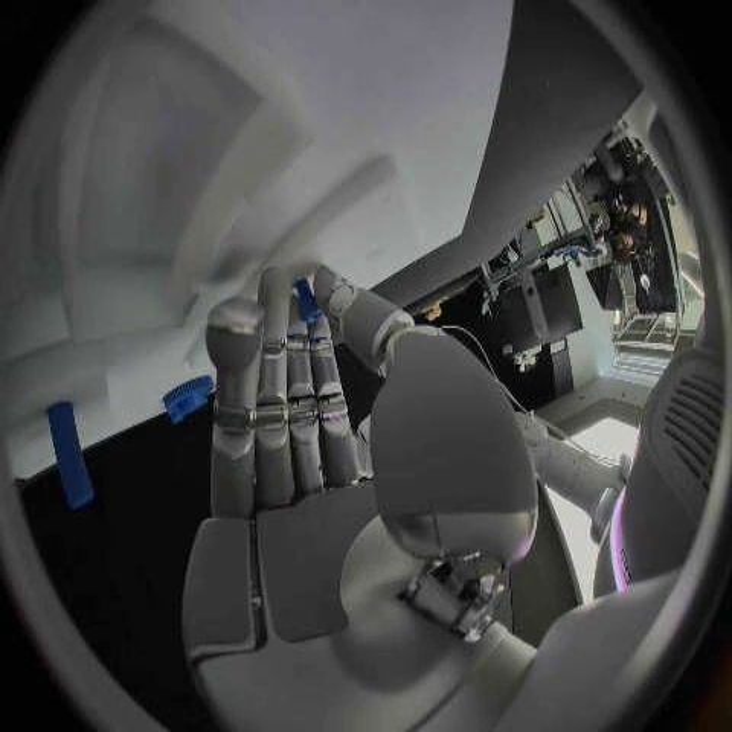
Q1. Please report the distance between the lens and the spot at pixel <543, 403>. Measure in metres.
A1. approx. 2.283 m

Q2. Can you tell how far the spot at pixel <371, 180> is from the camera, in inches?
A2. approx. 2.8 in

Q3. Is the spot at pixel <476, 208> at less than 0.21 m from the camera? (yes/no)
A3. yes

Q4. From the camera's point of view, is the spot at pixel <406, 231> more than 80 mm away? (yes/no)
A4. yes

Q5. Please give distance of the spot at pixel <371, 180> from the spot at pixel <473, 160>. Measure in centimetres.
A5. approx. 6.0 cm

